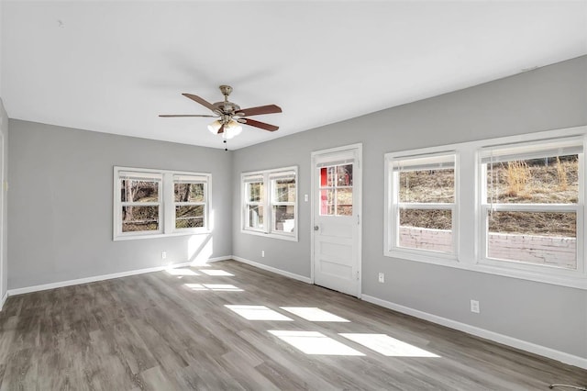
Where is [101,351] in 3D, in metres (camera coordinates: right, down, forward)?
(-1.84, 1.49, 2.61)

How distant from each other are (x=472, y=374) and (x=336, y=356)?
112 cm

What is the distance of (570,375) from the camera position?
222 cm

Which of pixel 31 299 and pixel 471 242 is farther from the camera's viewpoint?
pixel 31 299

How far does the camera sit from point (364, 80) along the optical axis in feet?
9.29

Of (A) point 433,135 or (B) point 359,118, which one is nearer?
(A) point 433,135

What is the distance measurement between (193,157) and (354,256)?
4016mm

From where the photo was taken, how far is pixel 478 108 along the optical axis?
9.53ft

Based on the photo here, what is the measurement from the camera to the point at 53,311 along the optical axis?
3512 millimetres

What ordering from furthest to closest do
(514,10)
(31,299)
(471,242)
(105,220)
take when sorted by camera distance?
(105,220) → (31,299) → (471,242) → (514,10)

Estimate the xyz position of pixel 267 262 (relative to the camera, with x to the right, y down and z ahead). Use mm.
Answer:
(-538, 1386, 5602)

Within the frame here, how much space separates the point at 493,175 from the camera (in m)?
2.87

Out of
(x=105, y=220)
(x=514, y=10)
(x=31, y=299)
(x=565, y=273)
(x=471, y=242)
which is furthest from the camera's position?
(x=105, y=220)

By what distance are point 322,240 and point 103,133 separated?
430cm

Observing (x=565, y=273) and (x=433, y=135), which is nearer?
(x=565, y=273)

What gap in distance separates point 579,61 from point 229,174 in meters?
5.85

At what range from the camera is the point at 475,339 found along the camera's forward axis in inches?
110

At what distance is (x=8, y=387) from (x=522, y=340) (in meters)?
4.41

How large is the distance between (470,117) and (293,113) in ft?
7.05

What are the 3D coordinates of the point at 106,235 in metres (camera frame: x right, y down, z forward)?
(-3.35, 0.72, 4.89)

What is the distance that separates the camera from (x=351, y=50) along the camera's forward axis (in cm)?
227

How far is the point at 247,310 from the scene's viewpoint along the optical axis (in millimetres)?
3555

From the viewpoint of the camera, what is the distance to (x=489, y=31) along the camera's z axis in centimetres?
202
